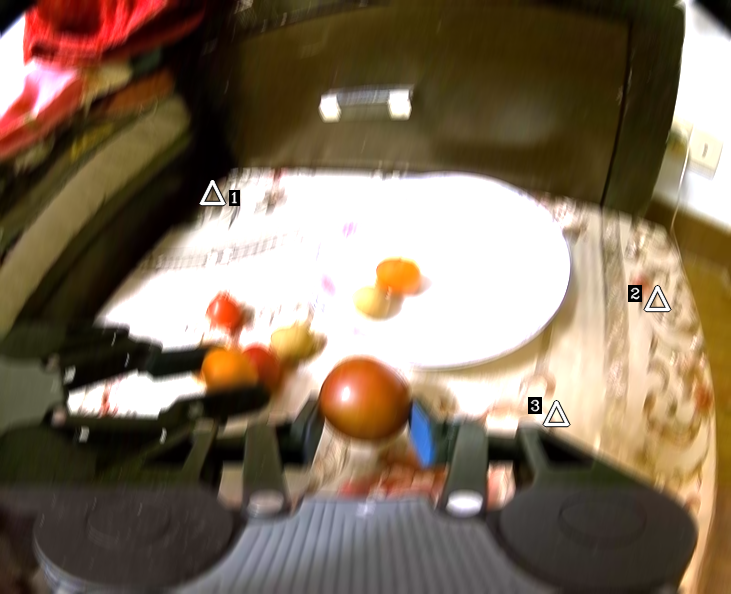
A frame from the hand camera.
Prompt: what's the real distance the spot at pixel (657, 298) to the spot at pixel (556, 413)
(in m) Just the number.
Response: 0.136

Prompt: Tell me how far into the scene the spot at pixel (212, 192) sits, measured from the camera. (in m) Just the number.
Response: 0.407

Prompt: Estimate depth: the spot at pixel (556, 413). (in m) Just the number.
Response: 0.167

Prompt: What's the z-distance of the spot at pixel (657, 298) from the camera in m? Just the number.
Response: 0.189

